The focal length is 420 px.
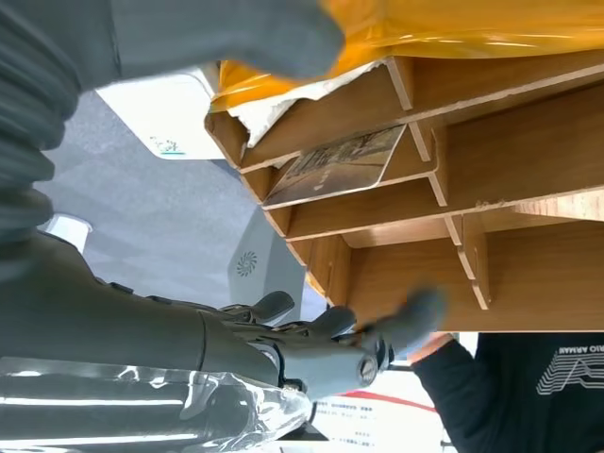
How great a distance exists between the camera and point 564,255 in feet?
0.747

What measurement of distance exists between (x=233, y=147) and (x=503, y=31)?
141 mm

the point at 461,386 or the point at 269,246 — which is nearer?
the point at 461,386

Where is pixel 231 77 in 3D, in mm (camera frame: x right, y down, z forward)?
(-36, -77, 219)

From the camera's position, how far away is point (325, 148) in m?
0.200

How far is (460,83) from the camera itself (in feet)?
0.533

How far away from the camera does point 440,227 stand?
267 millimetres

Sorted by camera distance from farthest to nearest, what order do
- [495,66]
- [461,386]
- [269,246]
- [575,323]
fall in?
[269,246] > [461,386] > [575,323] > [495,66]

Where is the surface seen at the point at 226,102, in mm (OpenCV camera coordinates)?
(-38, -63, 216)

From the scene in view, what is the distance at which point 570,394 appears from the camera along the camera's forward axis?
2.228 feet

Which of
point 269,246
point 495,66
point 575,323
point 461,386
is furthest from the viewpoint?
point 269,246

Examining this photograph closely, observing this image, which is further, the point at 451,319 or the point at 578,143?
the point at 451,319

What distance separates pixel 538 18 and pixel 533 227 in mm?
142

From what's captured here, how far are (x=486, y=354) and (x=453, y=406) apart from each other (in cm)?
11.1

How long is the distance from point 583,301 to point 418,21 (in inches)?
6.58

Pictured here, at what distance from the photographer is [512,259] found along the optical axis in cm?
24.4

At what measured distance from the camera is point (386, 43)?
0.159 metres

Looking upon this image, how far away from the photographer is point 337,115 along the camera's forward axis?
199 millimetres

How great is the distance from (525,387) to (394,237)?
1.958 ft

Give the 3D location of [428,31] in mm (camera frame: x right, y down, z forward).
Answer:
(47, -71, 151)

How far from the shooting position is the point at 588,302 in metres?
0.211

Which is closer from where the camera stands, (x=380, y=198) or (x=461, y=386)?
(x=380, y=198)

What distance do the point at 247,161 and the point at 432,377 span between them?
0.640 meters
